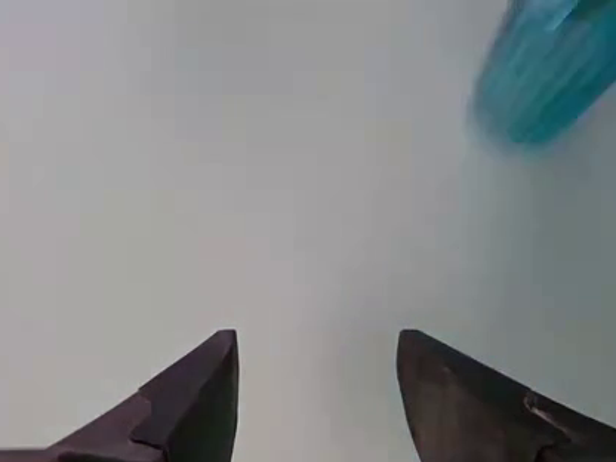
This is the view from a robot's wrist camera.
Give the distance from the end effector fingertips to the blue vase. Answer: 16.0 cm.
